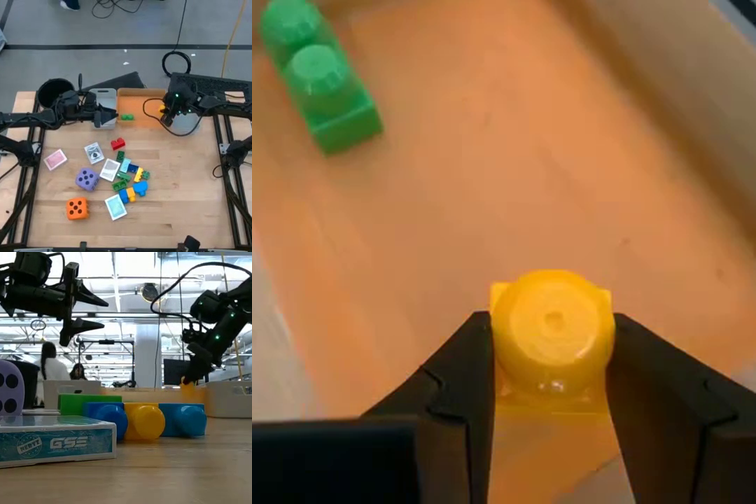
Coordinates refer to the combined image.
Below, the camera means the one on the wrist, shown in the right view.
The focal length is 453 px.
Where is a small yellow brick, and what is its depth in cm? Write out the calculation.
Position in the image: (549, 333)
Endpoints: (546, 414), (555, 270)
Apparent size = √((555 - 546)² + (414 - 270)²) = 144 px
Physical size ≈ 3.0 cm
Depth = focal length × physical size / apparent size = 453 × 3.0 / 144 = 9.4 cm
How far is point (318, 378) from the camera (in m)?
0.182
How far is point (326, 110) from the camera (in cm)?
19.3
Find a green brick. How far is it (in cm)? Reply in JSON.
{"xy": [321, 76], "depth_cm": 18.6}
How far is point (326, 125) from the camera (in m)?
0.197
